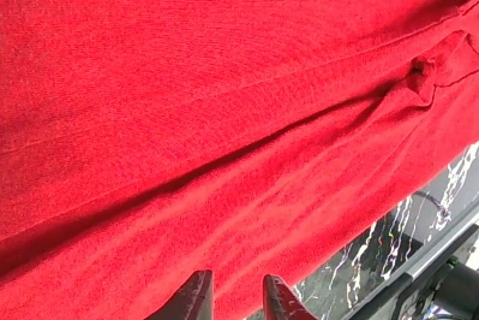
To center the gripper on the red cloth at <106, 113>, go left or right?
Left
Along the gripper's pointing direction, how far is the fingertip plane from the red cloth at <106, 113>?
Around 52 mm
